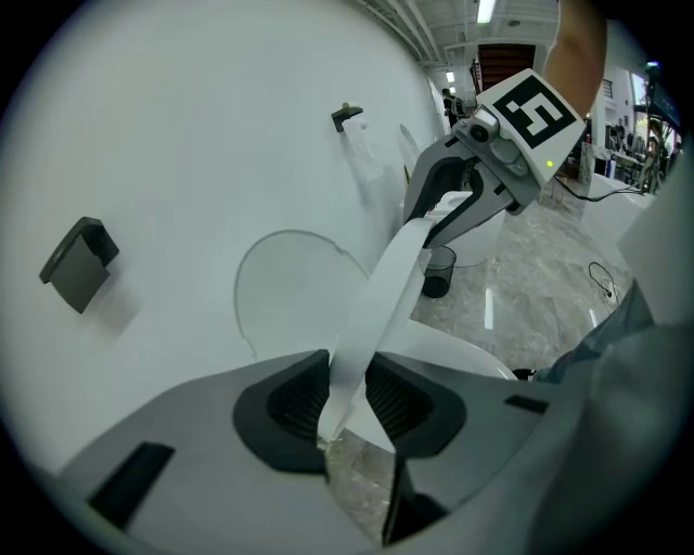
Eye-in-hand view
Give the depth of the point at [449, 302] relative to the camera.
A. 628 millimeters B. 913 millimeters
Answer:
B. 913 millimeters
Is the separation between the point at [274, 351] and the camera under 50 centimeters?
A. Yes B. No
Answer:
A. Yes
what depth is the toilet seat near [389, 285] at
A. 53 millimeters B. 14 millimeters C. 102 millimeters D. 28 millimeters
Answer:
C. 102 millimeters
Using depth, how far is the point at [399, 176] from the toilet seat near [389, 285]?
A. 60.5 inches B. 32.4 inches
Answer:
A. 60.5 inches
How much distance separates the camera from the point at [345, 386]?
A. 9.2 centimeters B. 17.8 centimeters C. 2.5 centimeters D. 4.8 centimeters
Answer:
A. 9.2 centimeters
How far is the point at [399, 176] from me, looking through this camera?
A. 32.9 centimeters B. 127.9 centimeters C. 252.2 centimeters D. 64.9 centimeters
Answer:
B. 127.9 centimeters
